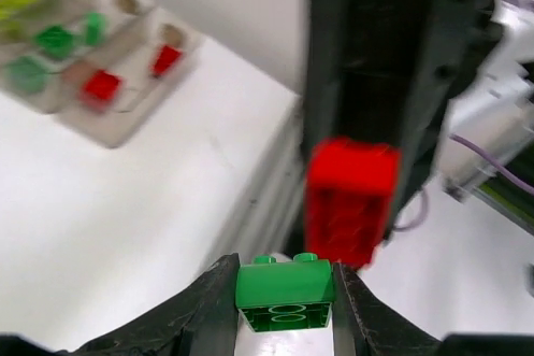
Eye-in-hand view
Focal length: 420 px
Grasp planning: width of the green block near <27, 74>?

3.6 cm

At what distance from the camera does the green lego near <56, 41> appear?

51.3 cm

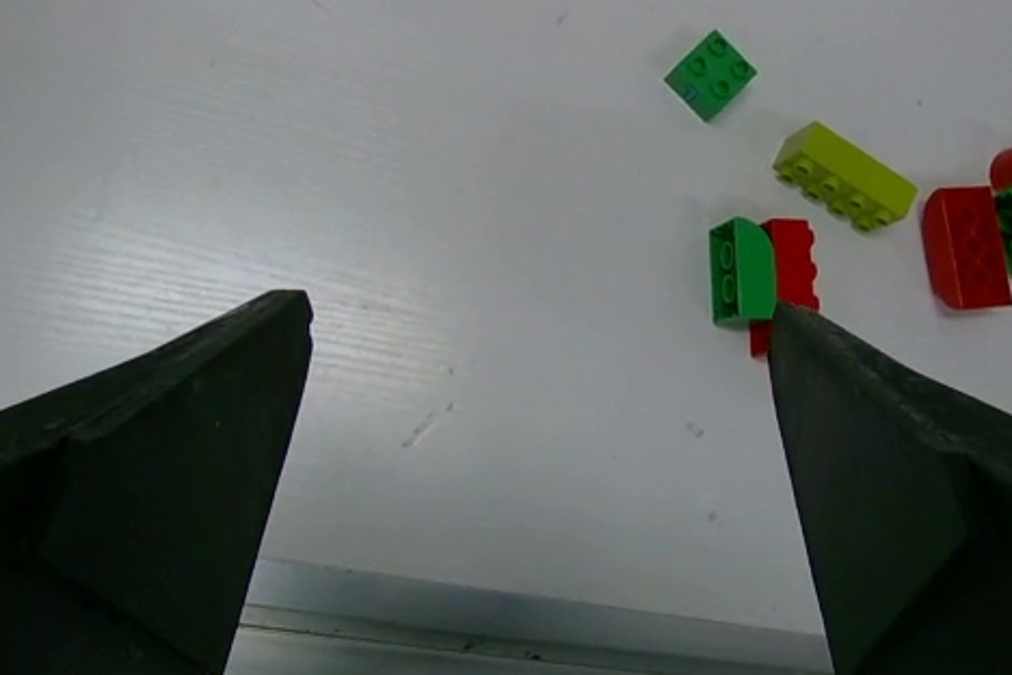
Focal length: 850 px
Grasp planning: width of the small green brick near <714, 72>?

3.6 cm

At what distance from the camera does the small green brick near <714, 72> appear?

42.0 cm

